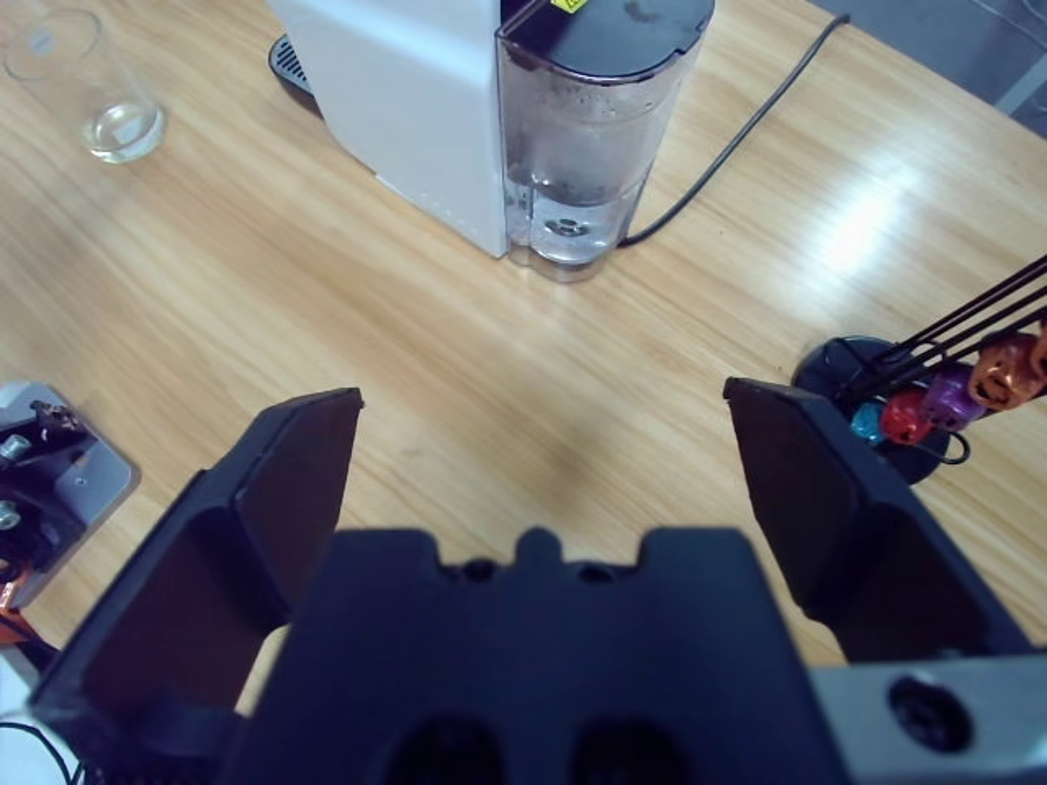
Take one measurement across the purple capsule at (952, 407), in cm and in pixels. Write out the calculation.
Physical size ≈ 3.0 cm
Edge pixels: (941, 373), (960, 429)
Size in pixels = √((960 − 941)² + (429 − 373)²) = 59 px
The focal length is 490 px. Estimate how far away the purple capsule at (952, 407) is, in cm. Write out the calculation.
Depth = focal length × physical size / size in pixels = 490 × 3.0 / 59 = 24.9 cm
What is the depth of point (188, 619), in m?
0.066
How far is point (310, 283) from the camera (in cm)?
36.6
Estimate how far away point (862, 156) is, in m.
0.417
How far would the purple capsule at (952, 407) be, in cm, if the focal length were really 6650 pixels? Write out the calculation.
Depth = focal length × physical size / size in pixels = 6650 × 3.0 / 59 = 338.1 cm
